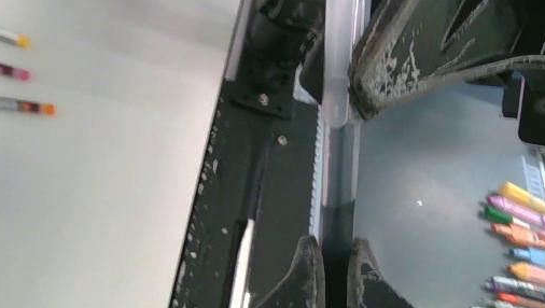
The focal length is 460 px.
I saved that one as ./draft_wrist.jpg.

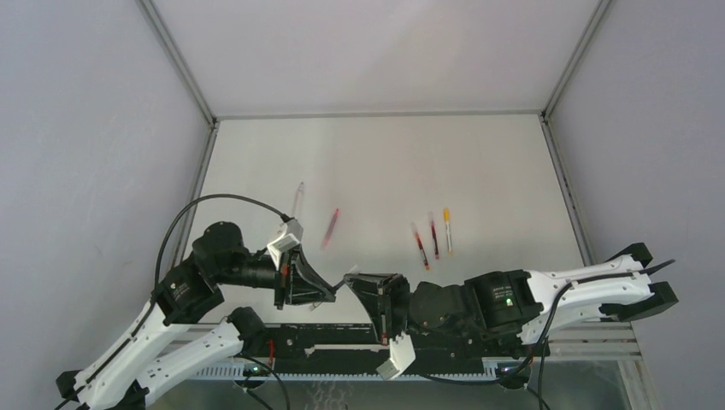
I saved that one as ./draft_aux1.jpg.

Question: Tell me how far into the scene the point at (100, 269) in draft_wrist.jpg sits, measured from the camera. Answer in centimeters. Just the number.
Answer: 40.6

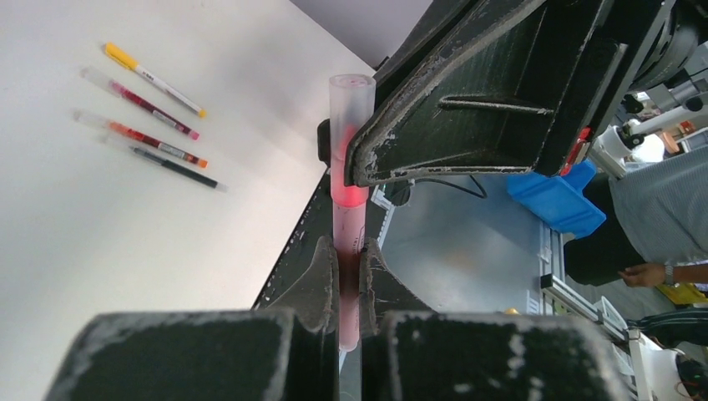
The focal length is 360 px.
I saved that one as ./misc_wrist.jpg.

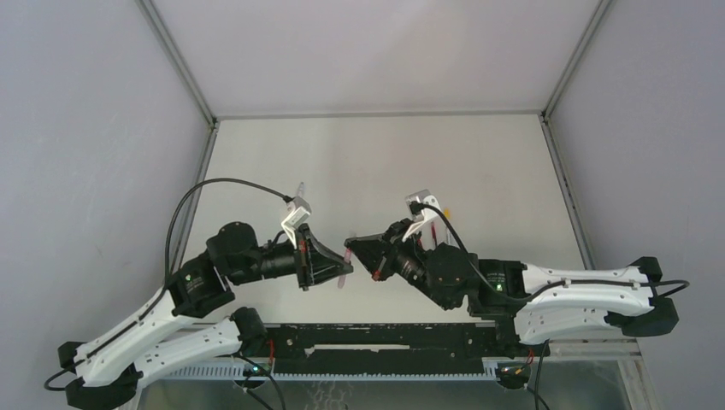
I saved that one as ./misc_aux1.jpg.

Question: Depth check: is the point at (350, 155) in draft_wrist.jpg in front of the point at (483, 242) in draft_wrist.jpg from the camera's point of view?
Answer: Yes.

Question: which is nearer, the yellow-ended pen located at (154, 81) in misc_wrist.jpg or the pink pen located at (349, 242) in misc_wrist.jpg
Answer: pink pen

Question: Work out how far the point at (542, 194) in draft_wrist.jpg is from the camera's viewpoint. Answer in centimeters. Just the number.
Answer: 64.2

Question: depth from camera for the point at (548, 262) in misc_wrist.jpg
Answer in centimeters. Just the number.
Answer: 79.2

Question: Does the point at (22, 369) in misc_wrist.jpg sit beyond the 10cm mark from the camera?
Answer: Yes.

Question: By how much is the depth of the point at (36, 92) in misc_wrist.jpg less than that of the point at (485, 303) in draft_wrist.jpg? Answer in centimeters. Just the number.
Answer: 11.8

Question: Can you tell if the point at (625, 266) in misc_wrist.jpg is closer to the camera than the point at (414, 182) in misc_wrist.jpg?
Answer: No.

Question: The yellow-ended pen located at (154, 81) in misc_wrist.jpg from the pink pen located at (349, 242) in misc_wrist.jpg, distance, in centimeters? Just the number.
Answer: 46.0

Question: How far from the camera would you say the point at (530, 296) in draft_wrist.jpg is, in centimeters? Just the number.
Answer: 52.2

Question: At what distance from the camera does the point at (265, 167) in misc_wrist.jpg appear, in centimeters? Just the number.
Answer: 50.5

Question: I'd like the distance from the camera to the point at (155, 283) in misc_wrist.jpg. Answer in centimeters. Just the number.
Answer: 37.4

